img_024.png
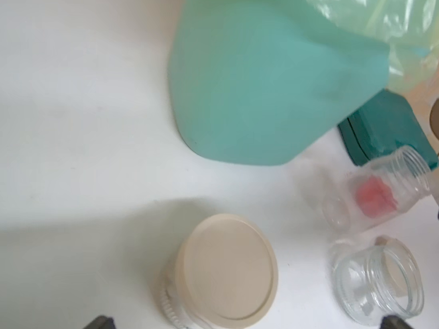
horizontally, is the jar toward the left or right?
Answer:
right
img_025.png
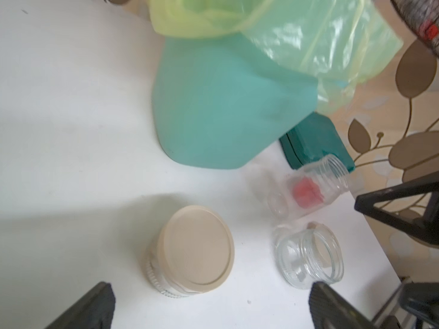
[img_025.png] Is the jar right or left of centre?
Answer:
right
